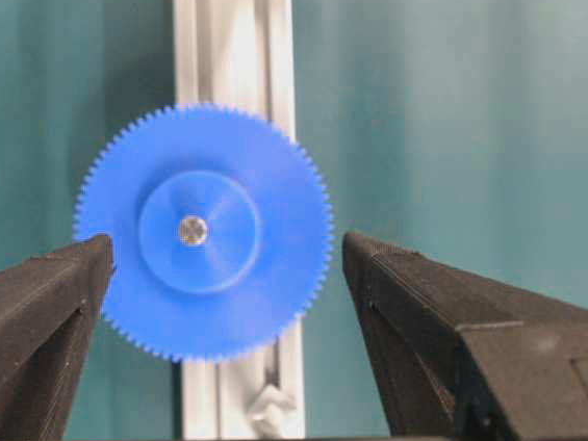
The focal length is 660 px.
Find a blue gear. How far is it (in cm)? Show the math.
Pixel: (214, 300)
Edge pixels: (162, 110), (251, 350)
Size in pixels = √((251 - 162)² + (350 - 110)²) = 256 px
Actual size ≈ 12.4 cm
Distance from the camera = focal length × actual size / size in pixels = 660 × 12.4 / 256 = 32.0 cm
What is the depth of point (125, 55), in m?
0.376
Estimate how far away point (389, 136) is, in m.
0.363
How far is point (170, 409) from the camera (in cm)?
36.4
